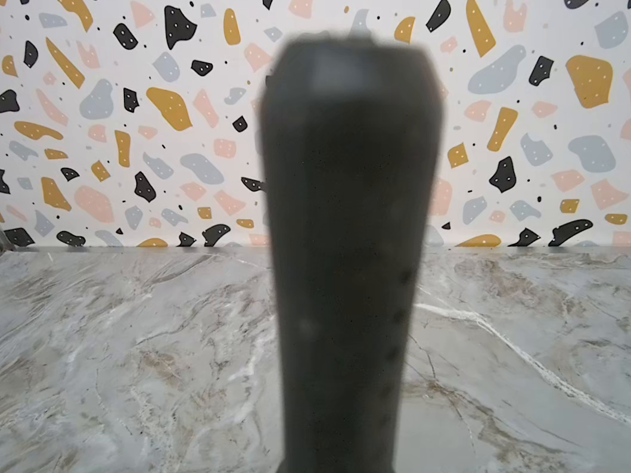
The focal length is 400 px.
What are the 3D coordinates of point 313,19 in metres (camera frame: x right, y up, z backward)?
(-0.001, 0.225, -0.456)

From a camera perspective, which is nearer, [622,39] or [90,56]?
[622,39]

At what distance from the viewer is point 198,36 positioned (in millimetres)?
486

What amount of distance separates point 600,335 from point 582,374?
2.21 inches

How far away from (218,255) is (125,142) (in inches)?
7.52

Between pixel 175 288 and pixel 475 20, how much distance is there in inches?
18.04

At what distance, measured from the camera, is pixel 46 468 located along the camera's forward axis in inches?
13.38

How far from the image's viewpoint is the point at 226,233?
61.8 centimetres

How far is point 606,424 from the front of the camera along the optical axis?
0.997 ft

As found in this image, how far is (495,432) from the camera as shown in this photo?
0.312m

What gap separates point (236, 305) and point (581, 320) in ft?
1.233

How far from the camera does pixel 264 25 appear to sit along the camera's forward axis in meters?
0.469

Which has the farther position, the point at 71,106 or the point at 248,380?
the point at 71,106

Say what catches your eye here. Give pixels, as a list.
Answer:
- hammer (340,267)

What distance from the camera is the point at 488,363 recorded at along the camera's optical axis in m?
0.368

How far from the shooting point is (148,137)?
561 millimetres

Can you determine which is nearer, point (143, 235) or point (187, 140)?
point (187, 140)

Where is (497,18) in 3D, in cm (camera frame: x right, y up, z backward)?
(19.4, 21.6, -42.4)
